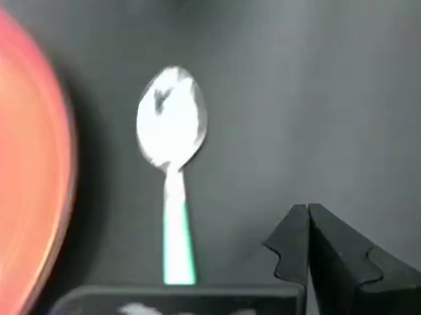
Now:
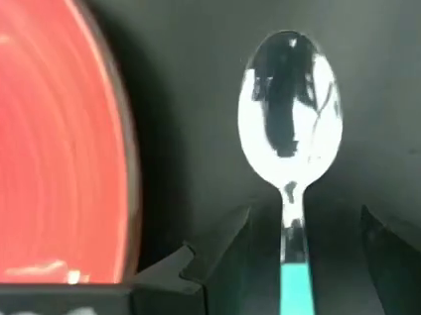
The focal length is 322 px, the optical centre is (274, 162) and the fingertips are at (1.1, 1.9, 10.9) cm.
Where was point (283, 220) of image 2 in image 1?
[166, 189]
